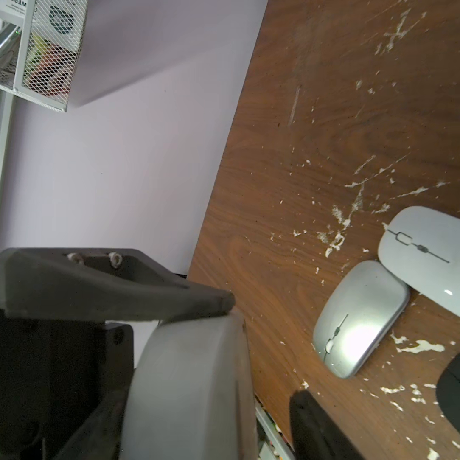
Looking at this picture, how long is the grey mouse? Around 101 mm
